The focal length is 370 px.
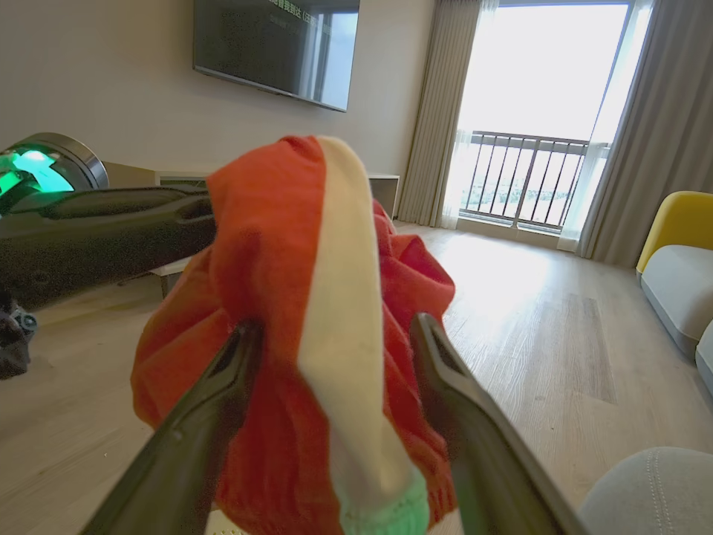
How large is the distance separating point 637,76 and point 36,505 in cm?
381.1

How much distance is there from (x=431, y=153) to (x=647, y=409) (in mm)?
2743

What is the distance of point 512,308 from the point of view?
1.756 metres

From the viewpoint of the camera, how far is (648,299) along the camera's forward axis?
206.1 cm

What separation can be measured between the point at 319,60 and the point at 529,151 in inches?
83.70

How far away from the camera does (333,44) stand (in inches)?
83.51

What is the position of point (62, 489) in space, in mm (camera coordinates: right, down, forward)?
(-529, 400, 614)

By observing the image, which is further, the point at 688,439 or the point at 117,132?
the point at 117,132

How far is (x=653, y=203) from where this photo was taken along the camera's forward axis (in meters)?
2.836

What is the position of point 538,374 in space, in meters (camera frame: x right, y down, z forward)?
(0.588, 0.349, 1.230)

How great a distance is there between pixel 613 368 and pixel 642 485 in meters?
1.088

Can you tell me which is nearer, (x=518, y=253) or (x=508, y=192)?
(x=518, y=253)

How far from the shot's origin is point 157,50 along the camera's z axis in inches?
53.46

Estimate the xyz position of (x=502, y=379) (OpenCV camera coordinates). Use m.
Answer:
(0.451, 0.348, 1.171)

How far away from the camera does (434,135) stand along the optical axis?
3389 millimetres

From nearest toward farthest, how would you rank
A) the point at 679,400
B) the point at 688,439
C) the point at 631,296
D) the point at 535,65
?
the point at 688,439, the point at 679,400, the point at 631,296, the point at 535,65

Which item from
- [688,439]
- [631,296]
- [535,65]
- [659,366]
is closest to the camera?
[688,439]

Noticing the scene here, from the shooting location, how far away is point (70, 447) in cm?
69.9

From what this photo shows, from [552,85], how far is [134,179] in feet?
10.885

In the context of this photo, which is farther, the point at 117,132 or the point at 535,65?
the point at 535,65

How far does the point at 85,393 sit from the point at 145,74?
46.01 inches

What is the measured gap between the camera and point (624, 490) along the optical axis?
43.6cm

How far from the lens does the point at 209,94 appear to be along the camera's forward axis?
1610mm
